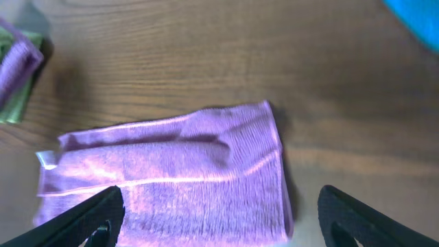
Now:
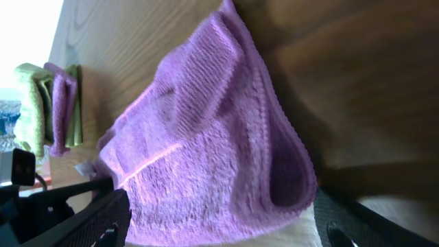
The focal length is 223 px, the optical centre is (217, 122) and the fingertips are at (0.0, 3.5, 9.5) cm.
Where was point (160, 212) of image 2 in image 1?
[158, 221]
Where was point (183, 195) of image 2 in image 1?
[191, 212]
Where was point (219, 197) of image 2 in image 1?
[237, 221]
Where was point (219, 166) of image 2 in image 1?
[236, 201]
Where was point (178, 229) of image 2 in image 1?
[189, 238]
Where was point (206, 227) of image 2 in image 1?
[226, 240]
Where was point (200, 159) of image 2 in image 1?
[217, 192]
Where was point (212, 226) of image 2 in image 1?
[232, 239]
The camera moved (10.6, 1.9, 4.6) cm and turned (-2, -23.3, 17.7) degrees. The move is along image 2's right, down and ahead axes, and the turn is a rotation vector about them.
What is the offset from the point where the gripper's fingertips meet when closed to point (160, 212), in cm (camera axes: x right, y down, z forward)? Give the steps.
Same point in image 1: (158, 221)
Lens distortion: small
Corrected for the turn = (158, 221) rotated by (2, 23.3, -17.7) degrees = (280, 211)
Disparity in x = 280 − 160 = 120 px
Pixels from centre = 280 − 217 = 63 px
Depth = (focal length × move right − pixels from centre × move ahead) ÷ disparity = (223 × 10.6 − 63 × 4.6) ÷ 120 = (2363.8 − 289.8) ÷ 120 = 2074 ÷ 120 = 17.3 cm
Right of the camera = (x − centre x) × depth ÷ focal length = (160 − 217) × 17.3 ÷ 223 = -4.4 cm
Down from the camera = (y − centre y) × depth ÷ focal length = (212 − 122) × 17.3 ÷ 223 = 7.0 cm
From the fingertips = (right, down, depth) − fingertips = (-4.4, 7.0, 17.3) − (0.0, 3.5, 9.5) = (-4.4, 3.5, 7.8) cm
Between the fingers? no
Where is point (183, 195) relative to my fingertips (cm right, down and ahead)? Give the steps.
Same point in image 1: (191, 212)
Lens distortion: small
Corrected for the turn = (191, 212) rotated by (2, 23.3, -17.7) degrees = (312, 198)
Disparity in x = 312 − 183 = 129 px
Pixels from centre = 312 − 217 = 95 px
Depth = (focal length × move right − pixels from centre × move ahead) ÷ disparity = (223 × 10.6 − 95 × 4.6) ÷ 129 = (2363.8 − 437) ÷ 129 = 1926.8 ÷ 129 = 14.9 cm
Right of the camera = (x − centre x) × depth ÷ focal length = (183 − 217) × 14.9 ÷ 223 = -2.3 cm
Down from the camera = (y − centre y) × depth ÷ focal length = (195 − 122) × 14.9 ÷ 223 = 4.9 cm
From the fingertips = (right, down, depth) − fingertips = (-2.3, 4.9, 14.9) − (0.0, 3.5, 9.5) = (-2.3, 1.4, 5.4) cm
Between the fingers? no
